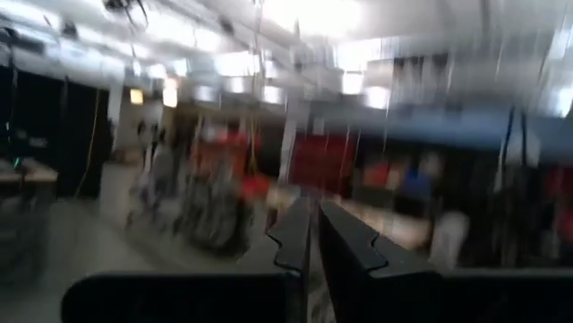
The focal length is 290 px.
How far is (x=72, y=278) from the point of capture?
252.7 centimetres

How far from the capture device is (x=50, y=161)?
370.9 centimetres

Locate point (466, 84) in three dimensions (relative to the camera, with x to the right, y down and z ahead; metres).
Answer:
(2.043, -0.915, 3.304)

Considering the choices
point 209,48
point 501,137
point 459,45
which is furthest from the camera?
point 209,48

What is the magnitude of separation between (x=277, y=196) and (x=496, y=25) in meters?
2.662

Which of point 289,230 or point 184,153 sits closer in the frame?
point 289,230

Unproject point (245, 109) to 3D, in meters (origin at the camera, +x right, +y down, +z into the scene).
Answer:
(-0.580, -0.754, 3.949)

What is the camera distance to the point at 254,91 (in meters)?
3.962

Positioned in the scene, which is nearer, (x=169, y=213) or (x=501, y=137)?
(x=501, y=137)

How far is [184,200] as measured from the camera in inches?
153.88

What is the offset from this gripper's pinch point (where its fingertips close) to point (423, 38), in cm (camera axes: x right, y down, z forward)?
(136.3, -130.5, 282.1)

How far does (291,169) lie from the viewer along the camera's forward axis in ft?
13.646

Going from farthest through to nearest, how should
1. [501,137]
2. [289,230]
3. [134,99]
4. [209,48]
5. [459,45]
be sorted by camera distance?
[134,99] → [209,48] → [501,137] → [459,45] → [289,230]

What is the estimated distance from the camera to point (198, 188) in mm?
3839

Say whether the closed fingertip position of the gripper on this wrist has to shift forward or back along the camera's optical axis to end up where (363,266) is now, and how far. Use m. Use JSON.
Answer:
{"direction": "back", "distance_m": 0.048}

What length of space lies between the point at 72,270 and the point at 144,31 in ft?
9.087

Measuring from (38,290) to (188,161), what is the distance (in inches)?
82.16

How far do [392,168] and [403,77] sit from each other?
1141 mm

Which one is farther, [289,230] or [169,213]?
[169,213]

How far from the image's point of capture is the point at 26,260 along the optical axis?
219.2 cm

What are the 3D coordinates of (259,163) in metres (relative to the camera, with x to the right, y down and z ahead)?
(-0.401, -0.011, 3.998)

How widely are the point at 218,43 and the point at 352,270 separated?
3.968 m

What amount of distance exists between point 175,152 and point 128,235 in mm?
1229

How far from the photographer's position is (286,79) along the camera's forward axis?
4099mm

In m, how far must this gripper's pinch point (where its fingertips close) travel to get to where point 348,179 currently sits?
3.909

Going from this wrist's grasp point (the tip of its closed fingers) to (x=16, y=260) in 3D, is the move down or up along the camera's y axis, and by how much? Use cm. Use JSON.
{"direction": "down", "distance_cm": 69.8}

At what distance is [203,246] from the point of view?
3.661 m
